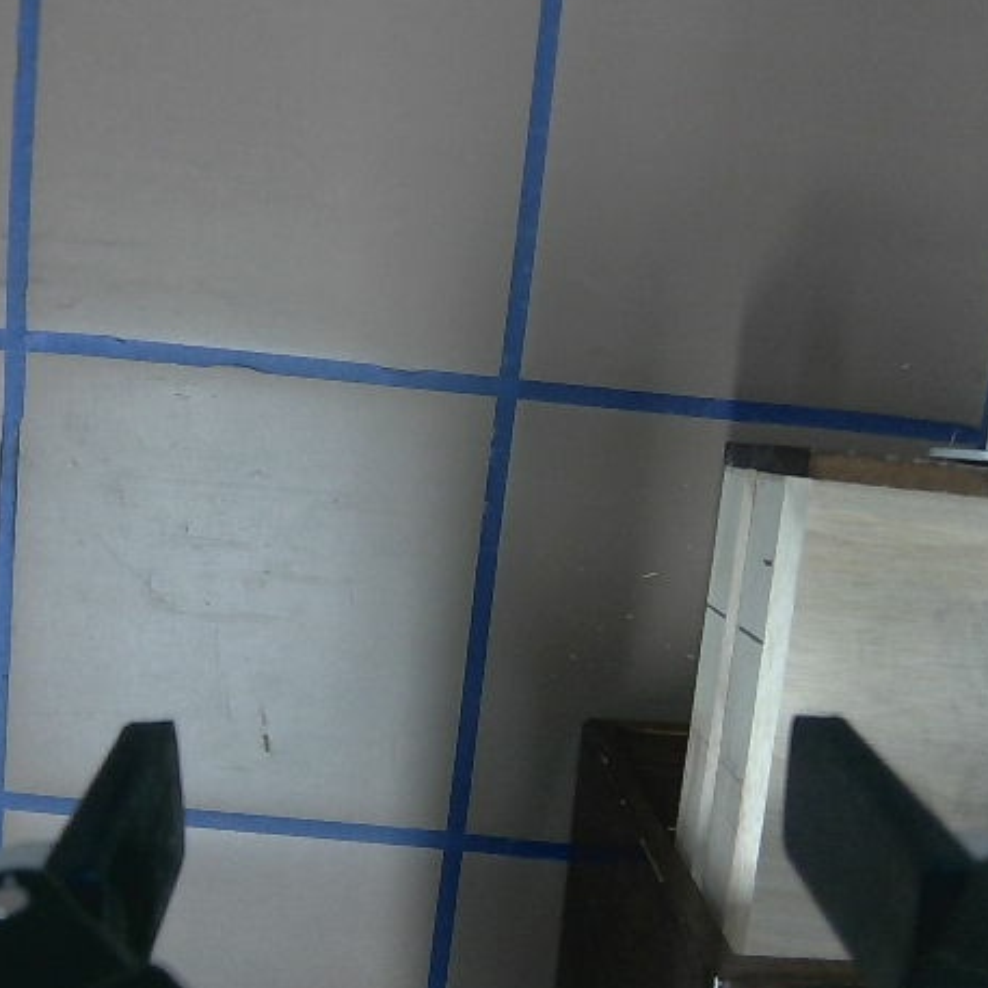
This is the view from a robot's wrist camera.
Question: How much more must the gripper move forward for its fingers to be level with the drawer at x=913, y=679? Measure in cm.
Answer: 21.8 centimeters

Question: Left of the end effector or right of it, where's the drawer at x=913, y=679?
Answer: right

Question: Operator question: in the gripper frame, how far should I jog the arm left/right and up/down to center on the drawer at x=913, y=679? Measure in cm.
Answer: 17.5 centimeters to the right / 8.3 centimeters down

